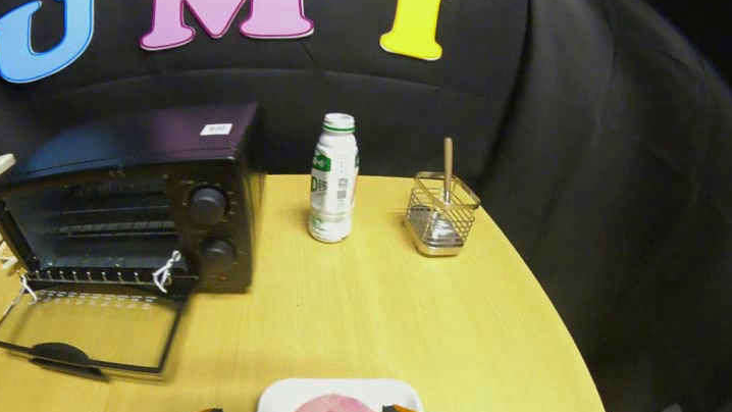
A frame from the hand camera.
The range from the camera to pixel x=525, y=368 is 323 mm.
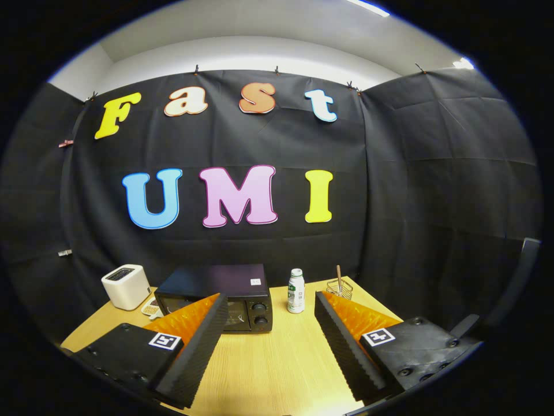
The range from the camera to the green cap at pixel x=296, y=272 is 578 mm.
